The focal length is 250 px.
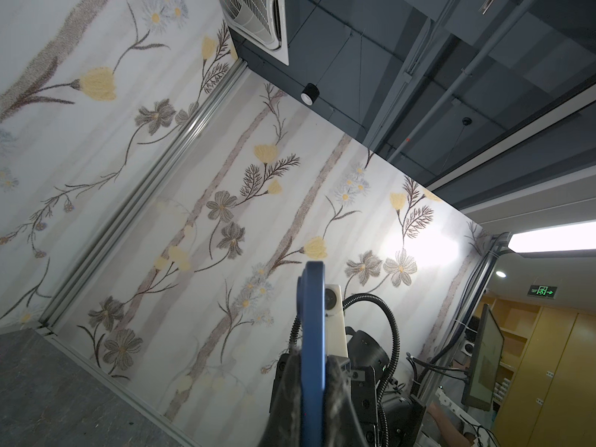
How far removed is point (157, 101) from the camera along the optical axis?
70.0cm

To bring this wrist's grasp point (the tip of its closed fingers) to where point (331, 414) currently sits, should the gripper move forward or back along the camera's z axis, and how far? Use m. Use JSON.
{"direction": "back", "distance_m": 0.030}

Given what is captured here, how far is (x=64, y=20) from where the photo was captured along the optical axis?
0.46 metres

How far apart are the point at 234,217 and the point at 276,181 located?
0.18 metres

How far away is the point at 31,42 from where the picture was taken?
1.441 ft

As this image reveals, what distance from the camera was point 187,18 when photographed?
25.37 inches

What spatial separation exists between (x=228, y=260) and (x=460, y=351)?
74.9cm

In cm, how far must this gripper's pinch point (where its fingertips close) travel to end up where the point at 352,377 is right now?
16.5

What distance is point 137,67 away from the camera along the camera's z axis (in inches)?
23.93

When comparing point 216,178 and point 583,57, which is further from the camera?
point 583,57

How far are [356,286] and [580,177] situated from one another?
2.21 m

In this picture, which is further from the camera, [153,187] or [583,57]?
[583,57]

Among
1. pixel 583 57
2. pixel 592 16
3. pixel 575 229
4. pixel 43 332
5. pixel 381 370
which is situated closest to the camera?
pixel 381 370

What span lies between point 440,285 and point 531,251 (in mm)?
251

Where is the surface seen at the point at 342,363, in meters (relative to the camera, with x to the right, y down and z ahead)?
(0.046, 0.131, 0.250)

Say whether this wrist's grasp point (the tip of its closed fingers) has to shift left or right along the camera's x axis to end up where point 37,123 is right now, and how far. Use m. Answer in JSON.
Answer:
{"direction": "left", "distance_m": 0.502}

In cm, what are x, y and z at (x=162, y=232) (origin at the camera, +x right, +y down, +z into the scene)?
(-42.2, 2.6, 81.2)

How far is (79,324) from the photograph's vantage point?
775 millimetres

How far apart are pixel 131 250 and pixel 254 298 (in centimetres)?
40.6

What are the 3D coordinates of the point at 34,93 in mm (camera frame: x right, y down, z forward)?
(-473, -219, 480)

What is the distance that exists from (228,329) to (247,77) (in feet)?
2.60

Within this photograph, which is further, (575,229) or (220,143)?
(220,143)

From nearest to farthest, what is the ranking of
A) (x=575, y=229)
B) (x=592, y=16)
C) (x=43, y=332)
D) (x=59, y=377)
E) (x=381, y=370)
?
(x=381, y=370), (x=575, y=229), (x=59, y=377), (x=43, y=332), (x=592, y=16)

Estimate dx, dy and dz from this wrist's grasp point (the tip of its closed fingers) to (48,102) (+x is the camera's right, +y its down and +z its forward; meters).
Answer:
(-0.478, -0.265, 0.411)

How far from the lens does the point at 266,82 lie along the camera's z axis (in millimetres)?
886

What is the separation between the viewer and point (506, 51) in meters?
1.62

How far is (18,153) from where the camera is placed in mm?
511
